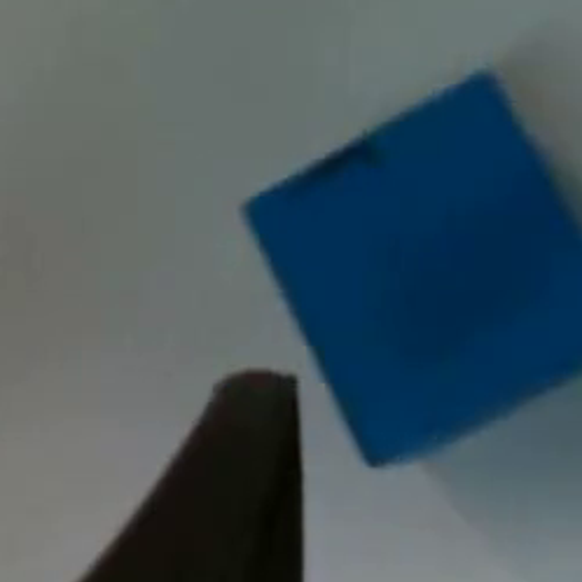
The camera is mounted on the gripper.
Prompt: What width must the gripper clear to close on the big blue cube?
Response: Around 5.0 centimeters across.

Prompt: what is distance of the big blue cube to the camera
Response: 23.8 centimeters or so.

